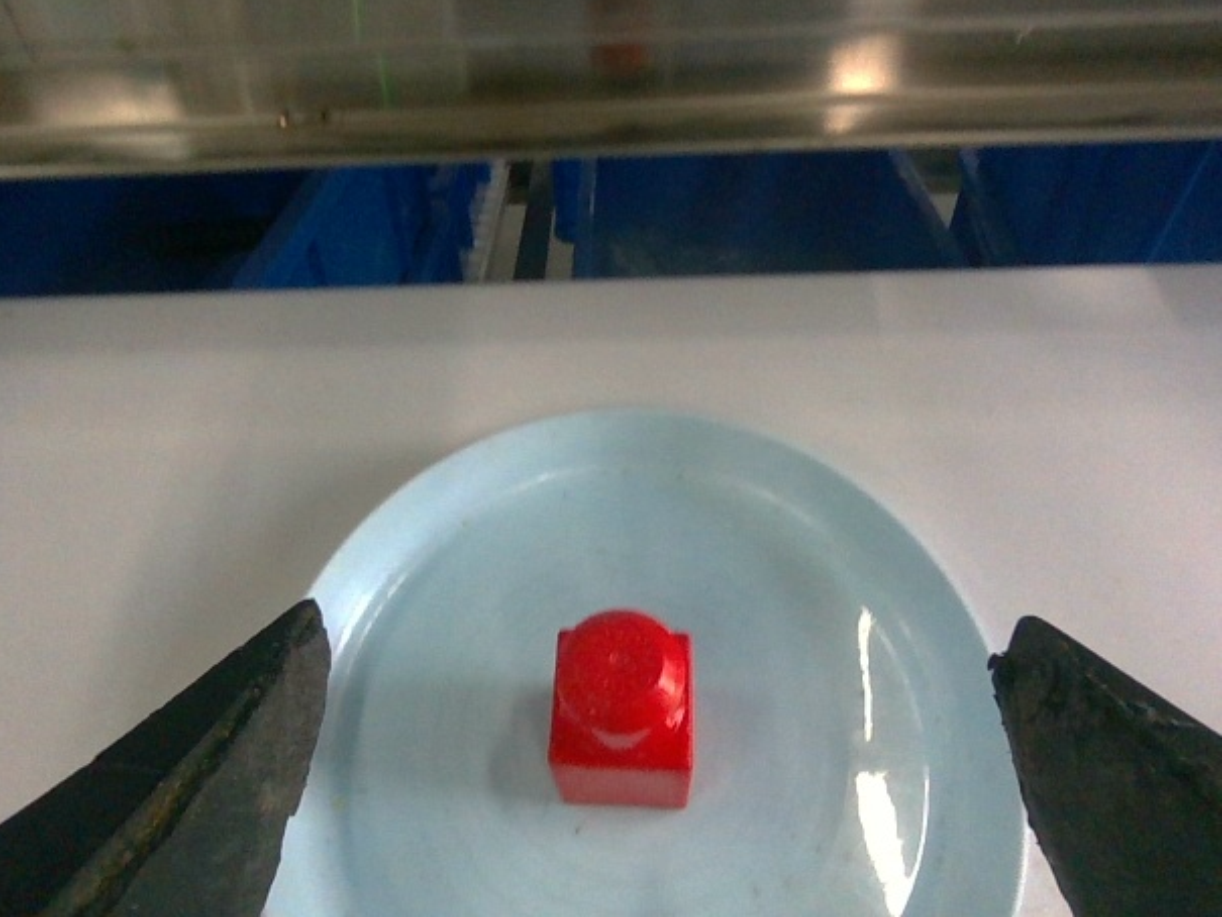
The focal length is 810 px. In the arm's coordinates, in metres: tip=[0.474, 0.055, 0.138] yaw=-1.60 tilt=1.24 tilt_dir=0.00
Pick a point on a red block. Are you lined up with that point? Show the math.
Red block: at (623, 675)
Going straight down, the gripper lands at: (655, 872)
Gap right in the image ≈ -0.006 m
Gap up in the image ≈ 0.023 m
Image right, in the arm's axes = (cos(yaw), sin(yaw)) = (cos(-1.60), sin(-1.60)) = (-0.029, -1.000)
Image up, in the arm's axes = (-sin(yaw), cos(yaw)) = (1.000, -0.029)
Move = gap right × image right + gap up × image up = -0.006 × (-0.029, -1.000) + 0.023 × (1.000, -0.029) = (0.023, 0.005) m
Goal = tip + move = (0.474, 0.055) + (0.023, 0.005) = (0.497, 0.060) m
Length of the move = √(0.023² + 0.005²) = 0.024 m
Lined up (within 0.02 m)? 0.024 ≥ 0.02, so no
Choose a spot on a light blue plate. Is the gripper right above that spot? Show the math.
Light blue plate: at (855, 784)
Going straight down, the gripper lands at: (655, 872)
Gap right in the image ≈ 0.050 m
Gap up in the image ≈ 0.019 m
Image right, in the arm's axes = (cos(yaw), sin(yaw)) = (cos(-1.60), sin(-1.60)) = (-0.029, -1.000)
Image up, in the arm's axes = (-sin(yaw), cos(yaw)) = (1.000, -0.029)
Move = gap right × image right + gap up × image up = 0.050 × (-0.029, -1.000) + 0.019 × (1.000, -0.029) = (0.018, -0.051) m
Goal = tip + move = (0.474, 0.055) + (0.018, -0.051) = (0.492, 0.004) m
Length of the move = √(0.018² + (-0.051)²) = 0.054 m
Lined up (within 0.02 m)? 0.054 ≥ 0.02, so no
